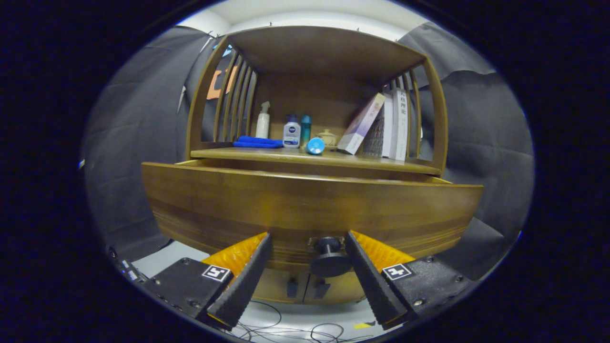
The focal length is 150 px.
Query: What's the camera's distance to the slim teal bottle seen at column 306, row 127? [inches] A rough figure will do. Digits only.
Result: 21
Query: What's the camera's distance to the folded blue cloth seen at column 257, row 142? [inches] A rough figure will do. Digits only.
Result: 17
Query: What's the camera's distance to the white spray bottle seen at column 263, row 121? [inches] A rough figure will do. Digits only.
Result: 19
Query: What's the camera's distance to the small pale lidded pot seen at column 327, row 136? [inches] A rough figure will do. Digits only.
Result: 19
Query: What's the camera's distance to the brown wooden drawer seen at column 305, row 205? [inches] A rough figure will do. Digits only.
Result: 5
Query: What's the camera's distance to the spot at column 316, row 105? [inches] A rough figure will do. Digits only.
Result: 21
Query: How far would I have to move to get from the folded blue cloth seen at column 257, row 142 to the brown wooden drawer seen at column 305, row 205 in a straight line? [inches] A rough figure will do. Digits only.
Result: 14
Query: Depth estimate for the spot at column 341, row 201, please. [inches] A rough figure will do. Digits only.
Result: 5
